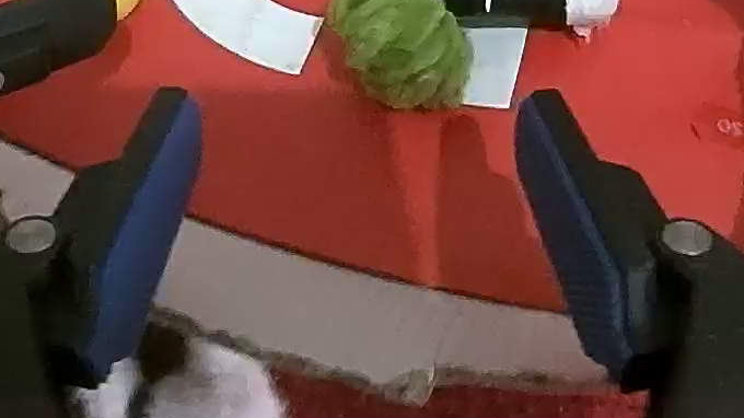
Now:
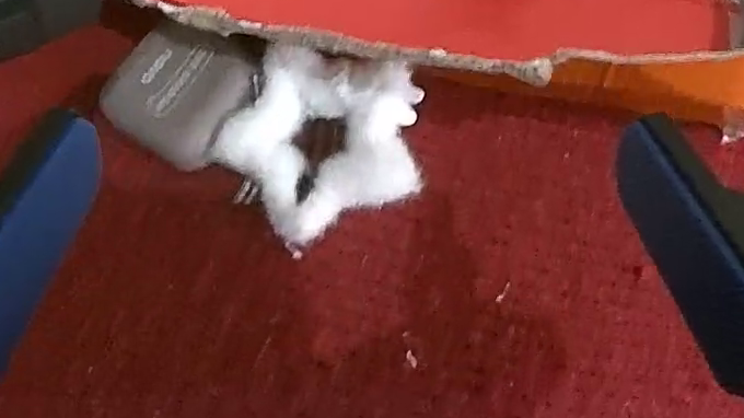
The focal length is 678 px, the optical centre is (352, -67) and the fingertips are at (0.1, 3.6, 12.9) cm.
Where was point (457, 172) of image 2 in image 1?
[343, 403]
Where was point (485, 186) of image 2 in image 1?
out of view
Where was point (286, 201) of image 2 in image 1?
out of view
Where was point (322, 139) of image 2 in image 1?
[160, 353]
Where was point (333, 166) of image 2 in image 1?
[173, 395]
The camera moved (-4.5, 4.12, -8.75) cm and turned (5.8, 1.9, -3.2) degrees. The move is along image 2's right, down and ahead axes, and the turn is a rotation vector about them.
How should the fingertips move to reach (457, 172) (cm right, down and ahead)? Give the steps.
Match in image 1: (343, 403)
Lens distortion: too large to triangulate
Depth by eye ~ 20.0 cm
Right of the camera ~ 3.3 cm
Down from the camera ~ 7.5 cm
Offset = (right, down, depth) - fingertips = (3.3, 7.5, 20.0) - (0.1, 3.6, 12.9) = (3.2, 3.9, 7.1) cm
Between the fingers? no
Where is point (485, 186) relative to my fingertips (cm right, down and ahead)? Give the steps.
Match in image 1: out of view, so can't triangulate
Depth by eye ~ 19.6 cm
Right of the camera ~ 4.1 cm
Down from the camera ~ 7.8 cm
Offset = (right, down, depth) - fingertips = (4.1, 7.8, 19.6) - (0.1, 3.6, 12.9) = (4.0, 4.2, 6.7) cm
Between the fingers? no
